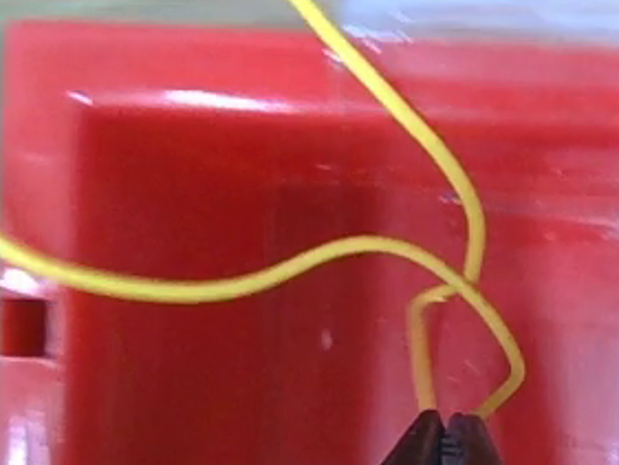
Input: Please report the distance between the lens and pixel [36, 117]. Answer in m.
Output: Roughly 0.115 m from the viewpoint.
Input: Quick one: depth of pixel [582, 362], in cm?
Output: Maybe 17.3 cm.
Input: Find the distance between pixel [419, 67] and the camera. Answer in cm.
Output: Depth: 10.6 cm.
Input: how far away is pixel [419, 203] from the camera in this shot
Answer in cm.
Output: The depth is 18.0 cm.
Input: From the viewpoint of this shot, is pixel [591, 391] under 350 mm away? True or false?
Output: true
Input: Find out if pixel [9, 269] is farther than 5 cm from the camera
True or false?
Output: true
